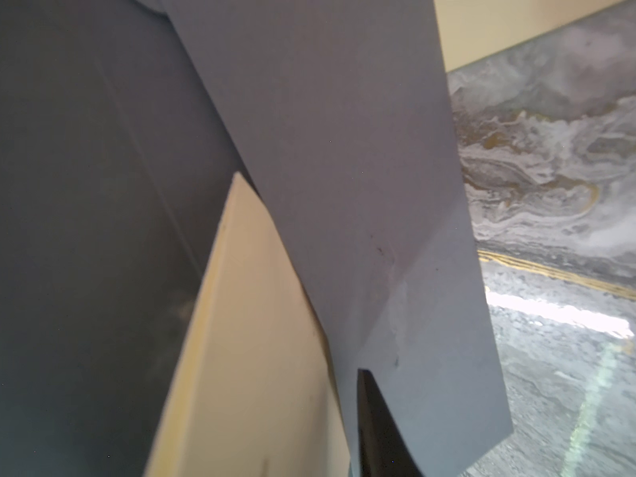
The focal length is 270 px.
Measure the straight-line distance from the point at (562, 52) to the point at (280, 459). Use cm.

approx 14.1 centimetres

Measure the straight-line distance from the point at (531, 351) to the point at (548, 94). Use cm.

approx 10.7 centimetres

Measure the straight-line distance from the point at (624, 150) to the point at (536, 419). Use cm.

approx 12.9 centimetres

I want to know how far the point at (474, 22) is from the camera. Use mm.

It's roughly 93 millimetres from the lens.

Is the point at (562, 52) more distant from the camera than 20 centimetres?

no

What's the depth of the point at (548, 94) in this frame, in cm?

The point at (548, 94) sits about 8.9 centimetres away.

